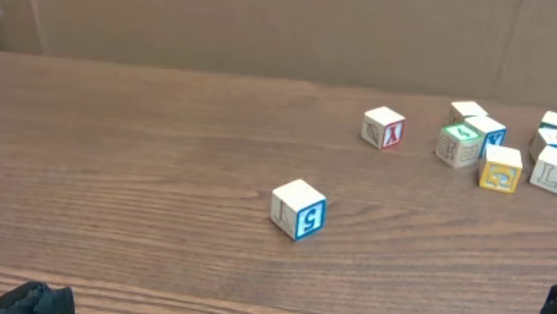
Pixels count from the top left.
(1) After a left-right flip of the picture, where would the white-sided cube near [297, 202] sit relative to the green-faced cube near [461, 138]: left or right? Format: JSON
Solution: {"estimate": "right"}
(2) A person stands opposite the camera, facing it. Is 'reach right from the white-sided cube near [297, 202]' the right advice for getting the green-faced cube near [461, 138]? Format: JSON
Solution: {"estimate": "no"}
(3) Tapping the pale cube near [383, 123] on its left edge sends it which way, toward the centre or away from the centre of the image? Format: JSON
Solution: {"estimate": "away from the centre"}
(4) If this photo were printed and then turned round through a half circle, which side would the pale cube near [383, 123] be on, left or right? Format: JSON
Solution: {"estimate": "left"}
